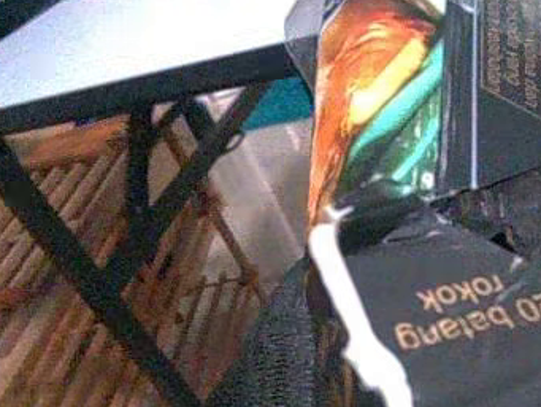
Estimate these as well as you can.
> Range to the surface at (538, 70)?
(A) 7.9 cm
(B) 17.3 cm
(A) 7.9 cm
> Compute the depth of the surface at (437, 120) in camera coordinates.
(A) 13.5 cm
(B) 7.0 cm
(B) 7.0 cm
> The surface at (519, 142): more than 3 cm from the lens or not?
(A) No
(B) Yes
(B) Yes
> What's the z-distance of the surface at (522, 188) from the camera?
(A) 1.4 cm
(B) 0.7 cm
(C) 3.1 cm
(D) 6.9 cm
(D) 6.9 cm
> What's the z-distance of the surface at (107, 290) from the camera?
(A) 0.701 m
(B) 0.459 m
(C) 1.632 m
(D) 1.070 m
(A) 0.701 m
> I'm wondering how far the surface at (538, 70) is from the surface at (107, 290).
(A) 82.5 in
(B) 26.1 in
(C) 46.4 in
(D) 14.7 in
(B) 26.1 in
